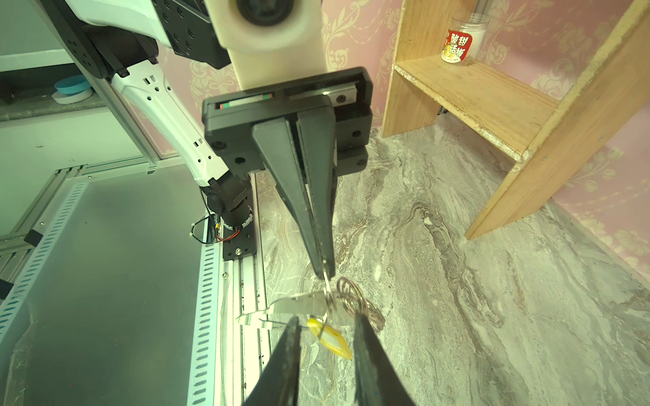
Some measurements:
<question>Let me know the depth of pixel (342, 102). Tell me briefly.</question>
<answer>Its depth is about 14.3 centimeters.</answer>
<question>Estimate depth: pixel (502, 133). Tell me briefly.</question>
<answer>Pixel (502, 133) sits about 38.8 centimeters away.</answer>
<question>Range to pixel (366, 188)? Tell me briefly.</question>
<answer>It's about 61.5 centimeters away.</answer>
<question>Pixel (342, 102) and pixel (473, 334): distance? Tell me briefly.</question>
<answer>~44.6 centimeters</answer>
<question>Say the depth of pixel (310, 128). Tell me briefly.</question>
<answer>12.0 centimeters, roughly.</answer>
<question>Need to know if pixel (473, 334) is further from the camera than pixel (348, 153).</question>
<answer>yes</answer>
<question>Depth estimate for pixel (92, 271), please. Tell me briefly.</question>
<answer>Close to 48.7 centimeters.</answer>
